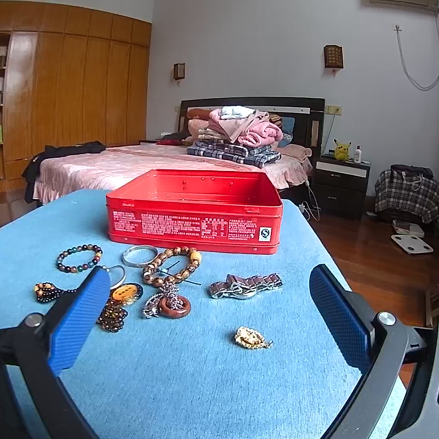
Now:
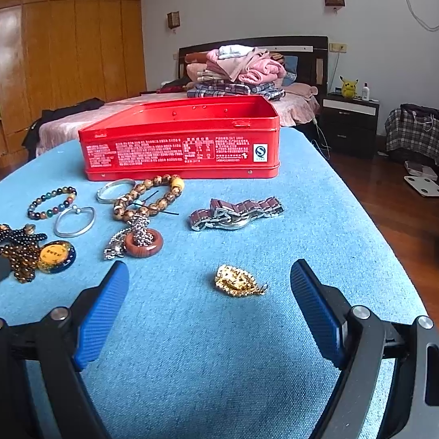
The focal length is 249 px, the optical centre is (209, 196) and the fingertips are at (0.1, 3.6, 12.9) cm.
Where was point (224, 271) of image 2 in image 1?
[242, 331]
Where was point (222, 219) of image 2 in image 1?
[236, 290]
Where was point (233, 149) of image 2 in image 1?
[243, 230]
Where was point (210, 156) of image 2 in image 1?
[223, 234]
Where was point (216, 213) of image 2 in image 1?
[231, 286]
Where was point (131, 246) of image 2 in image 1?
[167, 309]
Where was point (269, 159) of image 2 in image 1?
[271, 239]
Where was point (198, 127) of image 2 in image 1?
[216, 210]
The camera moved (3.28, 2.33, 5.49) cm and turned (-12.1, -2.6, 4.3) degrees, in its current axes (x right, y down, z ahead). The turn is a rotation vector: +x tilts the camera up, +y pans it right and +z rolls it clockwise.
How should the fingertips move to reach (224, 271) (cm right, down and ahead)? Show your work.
Same point in image 1: (242, 331)
Lens distortion: too large to triangulate
Estimated depth ≈ 14.3 cm
Right of the camera = (x − centre x) × depth ÷ focal length = (224 − 209) × 14.3 ÷ 249 = 0.9 cm
Down from the camera = (y − centre y) × depth ÷ focal length = (271 − 196) × 14.3 ÷ 249 = 4.3 cm
From the fingertips = (right, down, depth) − fingertips = (0.9, 4.3, 14.3) − (0.1, 3.6, 12.9) = (0.8, 0.7, 1.4) cm
If I closed now, would that point be between the fingertips? maybe
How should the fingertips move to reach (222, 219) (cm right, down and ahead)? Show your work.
Same point in image 1: (236, 290)
Lens distortion: small
With the camera's turn undone = (236, 290) rotated by (12.1, 2.6, -4.3) degrees = (251, 231)
Disparity in x = 251 − 222 = 29 px
Pixels from centre = 251 − 209 = 42 px
Depth = (focal length × move right − pixels from centre × move ahead) ÷ disparity = (249 × 3.28 − 42 × 5.49) ÷ 29 = (816.72 − 230.58) ÷ 29 = 586.14 ÷ 29 = 20.2 cm
Right of the camera = (x − centre x) × depth ÷ focal length = (222 − 209) × 20.2 ÷ 249 = 1.1 cm
Down from the camera = (y − centre y) × depth ÷ focal length = (219 − 196) × 20.2 ÷ 249 = 1.9 cm
From the fingertips = (right, down, depth) − fingertips = (1.1, 1.9, 20.2) − (0.1, 3.6, 12.9) = (1.0, -1.7, 7.3) cm
If I closed now, would that point be between the fingertips? no
